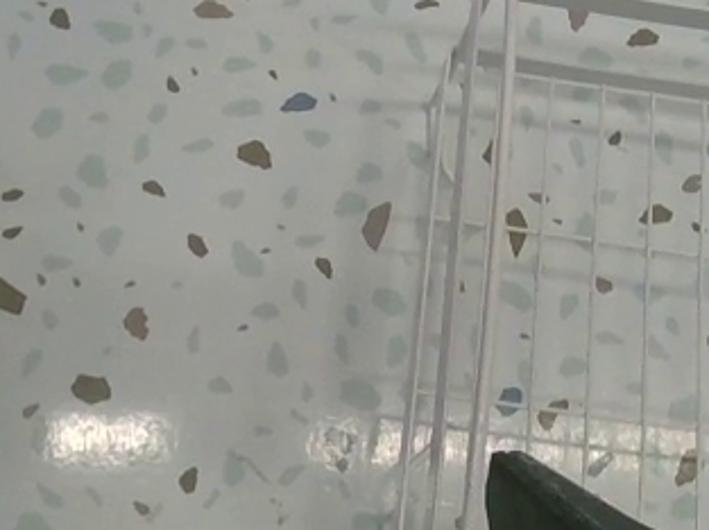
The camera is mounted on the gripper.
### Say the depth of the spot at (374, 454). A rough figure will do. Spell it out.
four hundred twenty-eight millimetres

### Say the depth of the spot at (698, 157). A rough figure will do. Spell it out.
five hundred five millimetres

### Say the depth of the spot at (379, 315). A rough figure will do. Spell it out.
four hundred fifty millimetres

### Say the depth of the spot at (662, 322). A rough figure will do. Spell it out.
four hundred seventy-two millimetres

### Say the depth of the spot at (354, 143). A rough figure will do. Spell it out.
four hundred seventy-seven millimetres

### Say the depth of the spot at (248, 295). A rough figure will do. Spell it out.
four hundred forty-three millimetres

